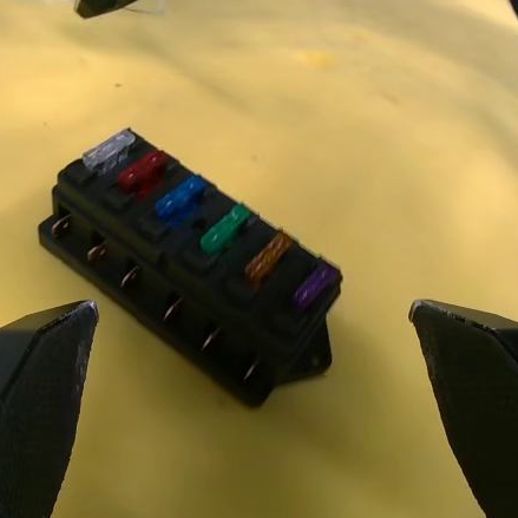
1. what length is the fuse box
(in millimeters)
106 millimetres
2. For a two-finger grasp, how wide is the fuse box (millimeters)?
49 millimetres
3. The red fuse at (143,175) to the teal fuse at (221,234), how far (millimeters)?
33 millimetres
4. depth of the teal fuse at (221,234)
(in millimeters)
137 millimetres
